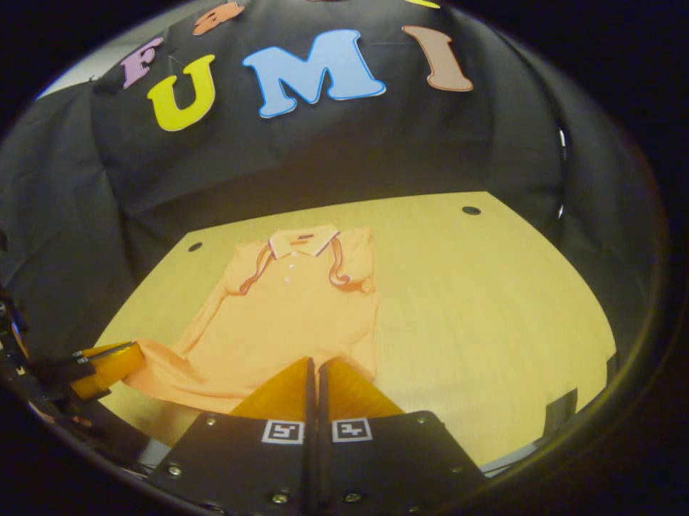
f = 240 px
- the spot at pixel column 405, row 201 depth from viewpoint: 65.3 cm
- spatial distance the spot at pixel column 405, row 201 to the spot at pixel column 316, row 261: 36.9 cm
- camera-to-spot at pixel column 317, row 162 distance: 58.7 cm
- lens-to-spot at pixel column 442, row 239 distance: 46.8 cm
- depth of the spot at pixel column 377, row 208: 63.8 cm
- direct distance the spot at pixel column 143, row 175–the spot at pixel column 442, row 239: 101.5 cm
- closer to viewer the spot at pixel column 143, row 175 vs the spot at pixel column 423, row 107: the spot at pixel column 423, row 107
